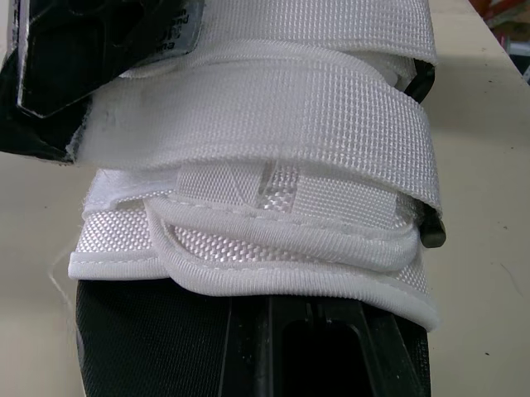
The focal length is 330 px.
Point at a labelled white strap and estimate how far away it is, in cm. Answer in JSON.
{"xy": [317, 107], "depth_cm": 6.6}
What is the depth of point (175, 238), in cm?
6.9
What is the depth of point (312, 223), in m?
0.060
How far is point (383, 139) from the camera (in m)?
0.067
